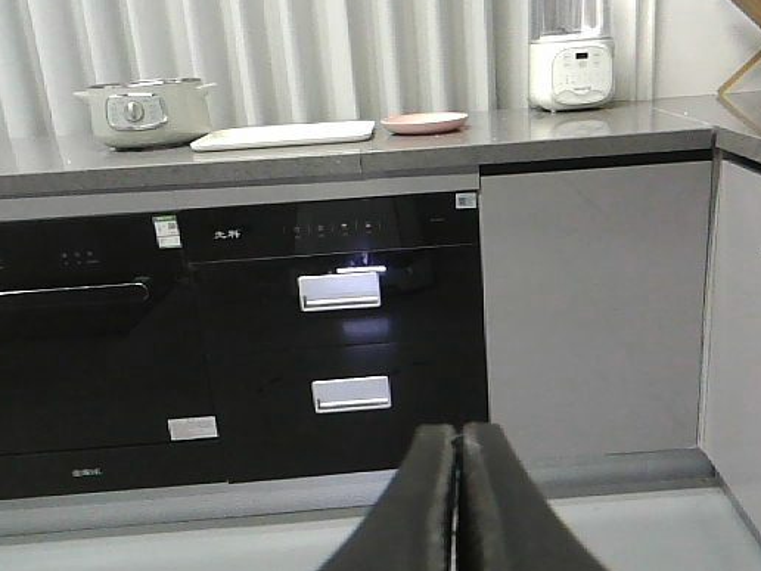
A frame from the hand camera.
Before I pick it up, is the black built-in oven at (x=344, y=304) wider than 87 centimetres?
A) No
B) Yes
A
